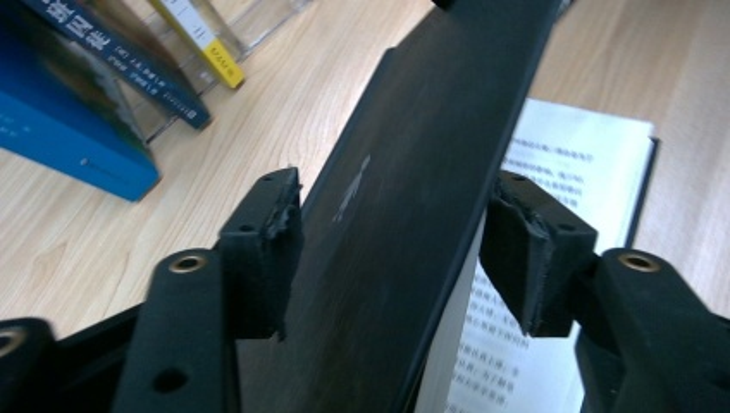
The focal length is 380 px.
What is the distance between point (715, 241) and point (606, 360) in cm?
16.7

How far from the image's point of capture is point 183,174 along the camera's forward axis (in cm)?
27.5

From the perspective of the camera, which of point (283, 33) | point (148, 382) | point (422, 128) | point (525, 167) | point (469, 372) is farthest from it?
point (283, 33)

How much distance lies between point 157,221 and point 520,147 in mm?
246

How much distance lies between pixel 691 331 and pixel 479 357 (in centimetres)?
13.9

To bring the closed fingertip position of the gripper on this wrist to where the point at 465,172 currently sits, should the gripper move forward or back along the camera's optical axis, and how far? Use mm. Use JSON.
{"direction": "back", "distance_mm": 34}

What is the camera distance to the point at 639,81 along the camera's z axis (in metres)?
0.21

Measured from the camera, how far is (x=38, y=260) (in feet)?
0.92

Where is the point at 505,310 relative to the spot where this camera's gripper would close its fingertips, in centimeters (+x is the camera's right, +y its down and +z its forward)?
(5.9, 4.9, 7.2)

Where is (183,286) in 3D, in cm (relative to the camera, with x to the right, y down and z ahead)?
(-3.2, 1.4, 6.5)

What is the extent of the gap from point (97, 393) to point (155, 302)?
1.6cm

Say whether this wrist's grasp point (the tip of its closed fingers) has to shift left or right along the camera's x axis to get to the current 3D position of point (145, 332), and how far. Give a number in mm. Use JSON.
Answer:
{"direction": "left", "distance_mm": 43}

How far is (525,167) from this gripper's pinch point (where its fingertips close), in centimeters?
12.7

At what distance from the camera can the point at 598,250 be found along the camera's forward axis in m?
0.18

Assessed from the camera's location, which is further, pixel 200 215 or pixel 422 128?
pixel 200 215

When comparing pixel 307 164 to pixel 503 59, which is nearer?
pixel 503 59

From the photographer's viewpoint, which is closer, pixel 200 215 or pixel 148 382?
pixel 148 382

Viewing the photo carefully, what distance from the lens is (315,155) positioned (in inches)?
9.85

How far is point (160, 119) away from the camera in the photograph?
30.3 cm

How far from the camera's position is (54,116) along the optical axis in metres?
0.21

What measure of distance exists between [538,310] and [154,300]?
71 millimetres

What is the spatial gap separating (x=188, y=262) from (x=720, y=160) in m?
0.24

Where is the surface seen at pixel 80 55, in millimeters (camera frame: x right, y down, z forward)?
(-245, -130, 318)

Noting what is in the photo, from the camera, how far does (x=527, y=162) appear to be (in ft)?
0.68

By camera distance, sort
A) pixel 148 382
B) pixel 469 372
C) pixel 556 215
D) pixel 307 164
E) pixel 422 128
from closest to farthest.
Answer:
pixel 148 382, pixel 556 215, pixel 422 128, pixel 469 372, pixel 307 164

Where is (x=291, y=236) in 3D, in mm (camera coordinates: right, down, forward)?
(-17, 7, 87)

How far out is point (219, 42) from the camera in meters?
0.26
